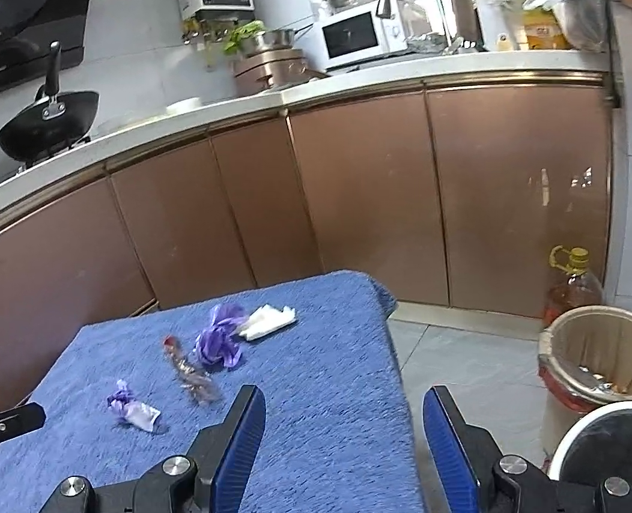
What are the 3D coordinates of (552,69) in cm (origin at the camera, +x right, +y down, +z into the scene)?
(50.0, -43.2, 61.3)

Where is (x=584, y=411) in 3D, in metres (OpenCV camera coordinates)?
(0.425, 0.236, 0.434)

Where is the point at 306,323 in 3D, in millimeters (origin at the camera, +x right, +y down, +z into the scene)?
(-12, 86, 470)

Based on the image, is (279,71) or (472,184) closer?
(472,184)

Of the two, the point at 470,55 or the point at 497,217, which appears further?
the point at 497,217

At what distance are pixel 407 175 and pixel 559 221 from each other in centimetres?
41.6

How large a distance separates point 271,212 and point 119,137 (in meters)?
0.506

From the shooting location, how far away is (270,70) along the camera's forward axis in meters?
1.324

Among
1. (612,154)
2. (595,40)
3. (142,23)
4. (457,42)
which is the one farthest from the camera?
(142,23)

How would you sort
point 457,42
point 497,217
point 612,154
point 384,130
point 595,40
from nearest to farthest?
point 595,40, point 612,154, point 497,217, point 384,130, point 457,42

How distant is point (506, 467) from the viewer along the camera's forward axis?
0.065 m

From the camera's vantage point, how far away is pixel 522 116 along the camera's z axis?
2.335 ft

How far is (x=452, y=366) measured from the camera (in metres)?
0.953

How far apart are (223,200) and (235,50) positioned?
87.3 cm

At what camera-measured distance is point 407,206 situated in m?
0.999

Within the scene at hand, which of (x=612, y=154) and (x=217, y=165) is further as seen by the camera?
(x=217, y=165)

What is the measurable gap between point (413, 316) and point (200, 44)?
56.82 inches

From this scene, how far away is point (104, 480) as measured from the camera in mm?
284

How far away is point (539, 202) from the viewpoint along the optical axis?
2.528ft

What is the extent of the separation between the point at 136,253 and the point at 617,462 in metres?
0.976

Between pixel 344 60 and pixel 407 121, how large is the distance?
0.734 meters

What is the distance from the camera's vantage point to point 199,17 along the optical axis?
1.277 metres

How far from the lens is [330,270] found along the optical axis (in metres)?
1.263
